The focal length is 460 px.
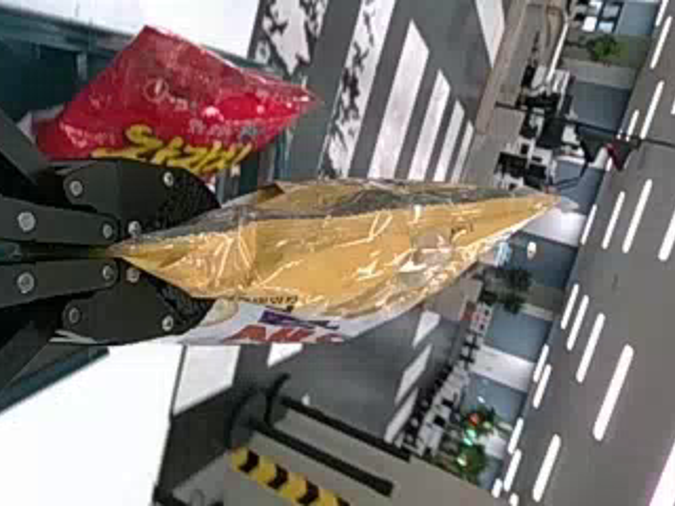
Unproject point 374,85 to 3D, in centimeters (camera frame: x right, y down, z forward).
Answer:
(22.8, -102.2, 276.4)

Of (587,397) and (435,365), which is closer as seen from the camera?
(587,397)

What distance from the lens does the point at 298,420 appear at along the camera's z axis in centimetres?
308.9

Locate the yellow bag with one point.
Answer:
[342, 247]

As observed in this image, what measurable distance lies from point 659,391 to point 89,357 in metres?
5.160

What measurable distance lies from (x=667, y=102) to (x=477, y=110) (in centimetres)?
447.8

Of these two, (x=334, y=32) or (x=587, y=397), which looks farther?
(x=587, y=397)

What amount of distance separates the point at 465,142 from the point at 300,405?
162.16 inches

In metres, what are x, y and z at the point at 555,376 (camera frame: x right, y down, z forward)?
(4.981, 2.819, 10.096)

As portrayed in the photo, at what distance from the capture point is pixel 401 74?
3.098 meters

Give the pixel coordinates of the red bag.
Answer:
(174, 100)

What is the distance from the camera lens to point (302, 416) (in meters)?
3.122

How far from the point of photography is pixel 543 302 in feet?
44.563

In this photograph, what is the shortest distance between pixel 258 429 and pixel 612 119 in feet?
44.849

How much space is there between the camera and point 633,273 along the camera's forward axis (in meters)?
6.464

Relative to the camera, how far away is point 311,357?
10.594ft

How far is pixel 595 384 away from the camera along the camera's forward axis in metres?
6.468

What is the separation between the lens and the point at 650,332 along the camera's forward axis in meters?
4.913

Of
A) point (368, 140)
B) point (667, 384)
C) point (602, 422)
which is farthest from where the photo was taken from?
point (602, 422)
